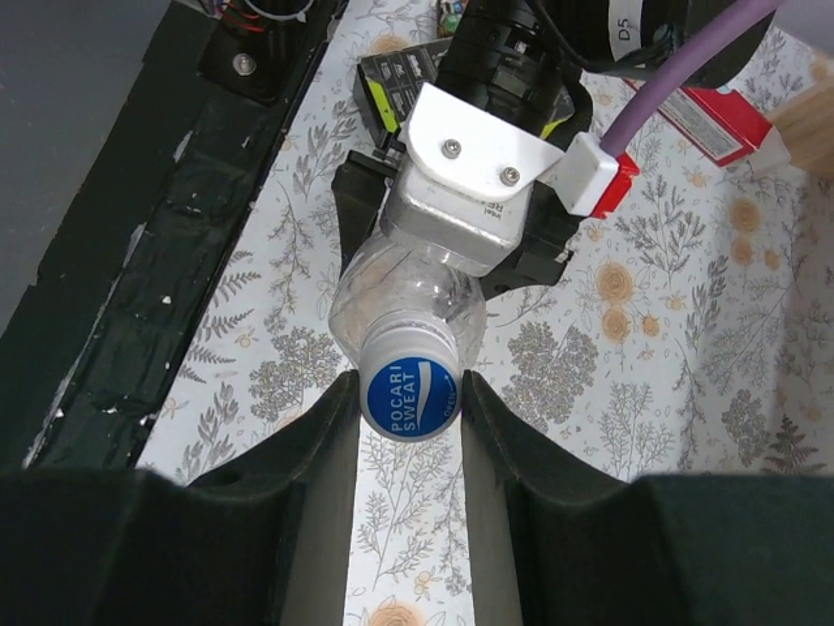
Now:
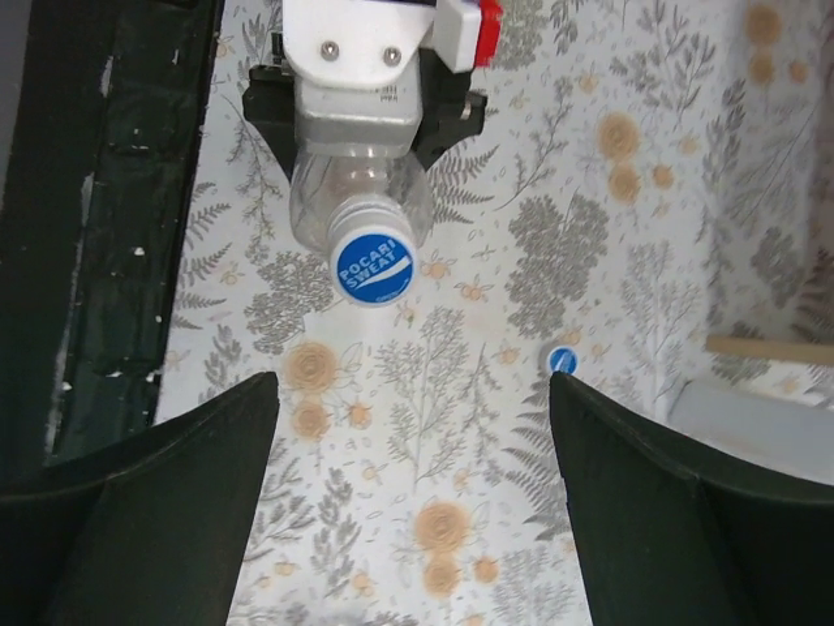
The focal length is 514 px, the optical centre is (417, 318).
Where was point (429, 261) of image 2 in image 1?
hidden
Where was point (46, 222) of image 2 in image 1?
[90, 257]
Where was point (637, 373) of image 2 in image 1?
hidden
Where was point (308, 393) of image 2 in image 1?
hidden
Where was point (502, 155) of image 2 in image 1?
hidden
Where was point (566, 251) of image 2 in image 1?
[556, 375]
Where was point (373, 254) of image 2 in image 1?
moved
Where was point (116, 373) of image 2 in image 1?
[112, 410]
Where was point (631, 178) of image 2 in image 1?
[622, 321]
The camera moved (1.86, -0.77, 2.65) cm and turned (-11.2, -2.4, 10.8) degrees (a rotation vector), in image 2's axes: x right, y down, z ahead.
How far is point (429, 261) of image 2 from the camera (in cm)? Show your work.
Same point in image 1: hidden, so can't triangulate
Estimated depth ≈ 41.8 cm
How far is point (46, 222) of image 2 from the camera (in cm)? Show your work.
Same point in image 1: (90, 257)
Lens distortion: small
Corrected for the turn = (90, 257) rotated by (11.2, 2.4, -10.8) degrees = (95, 217)
Parallax in x = 95 − 46 = 49 px
Pixels from centre = 95 − 417 = -322 px
Depth = (focal length × move right − pixels from centre × move ahead) ÷ parallax = (514 × 1.86 − (-322) × 2.65) ÷ 49 = (956.04 − (-853.3)) ÷ 49 = 1809.34 ÷ 49 = 36.9 cm
